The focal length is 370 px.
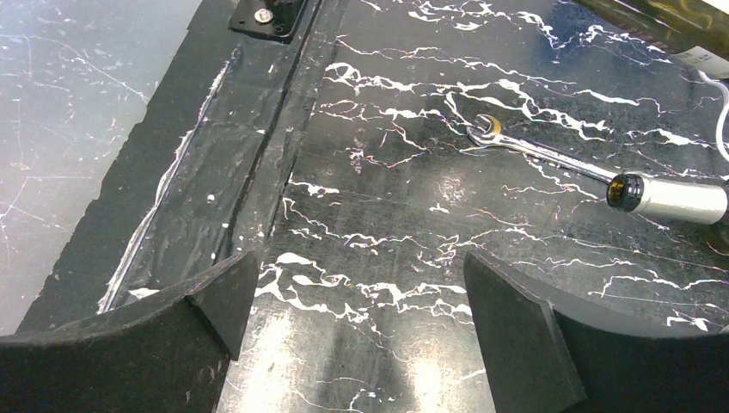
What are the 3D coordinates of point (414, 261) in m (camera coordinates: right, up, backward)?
(0.040, -0.041, -0.297)

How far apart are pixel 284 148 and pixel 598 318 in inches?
11.99

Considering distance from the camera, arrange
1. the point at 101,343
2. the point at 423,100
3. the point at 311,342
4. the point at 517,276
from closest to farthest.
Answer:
the point at 101,343 → the point at 517,276 → the point at 311,342 → the point at 423,100

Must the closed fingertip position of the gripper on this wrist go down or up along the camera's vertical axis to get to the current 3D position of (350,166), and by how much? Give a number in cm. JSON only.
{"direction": "up", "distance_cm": 5.8}

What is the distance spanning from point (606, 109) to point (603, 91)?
0.02m

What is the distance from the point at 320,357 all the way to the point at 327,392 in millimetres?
24

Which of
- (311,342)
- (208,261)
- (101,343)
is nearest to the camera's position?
(101,343)

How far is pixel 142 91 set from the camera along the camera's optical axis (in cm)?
35.9

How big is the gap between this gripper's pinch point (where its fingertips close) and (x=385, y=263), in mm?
150

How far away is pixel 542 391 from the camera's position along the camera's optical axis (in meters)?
0.09

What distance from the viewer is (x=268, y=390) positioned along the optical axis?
10.15 inches

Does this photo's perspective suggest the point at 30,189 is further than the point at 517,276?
Yes

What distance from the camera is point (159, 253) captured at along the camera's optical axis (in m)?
0.30

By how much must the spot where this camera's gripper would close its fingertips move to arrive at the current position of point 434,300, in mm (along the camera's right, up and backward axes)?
(55, -50, -136)

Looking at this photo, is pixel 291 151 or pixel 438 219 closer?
pixel 438 219

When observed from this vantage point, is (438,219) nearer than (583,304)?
No

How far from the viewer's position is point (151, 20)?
15.74 inches

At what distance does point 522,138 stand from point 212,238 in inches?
11.41

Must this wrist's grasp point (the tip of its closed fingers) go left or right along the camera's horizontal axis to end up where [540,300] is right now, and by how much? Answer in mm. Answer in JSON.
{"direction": "right", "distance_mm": 44}

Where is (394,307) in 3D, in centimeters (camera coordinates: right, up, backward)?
(2.2, -7.4, -28.3)

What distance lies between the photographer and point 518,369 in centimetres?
9.8

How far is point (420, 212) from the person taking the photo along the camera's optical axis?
0.32 meters

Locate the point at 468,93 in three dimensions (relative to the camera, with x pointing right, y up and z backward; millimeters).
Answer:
(102, 116, -368)

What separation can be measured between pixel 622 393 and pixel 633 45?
1.547 feet

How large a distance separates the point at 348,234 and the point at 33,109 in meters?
0.32

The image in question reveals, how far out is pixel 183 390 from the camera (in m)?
0.09

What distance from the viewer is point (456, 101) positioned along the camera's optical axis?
0.36 m
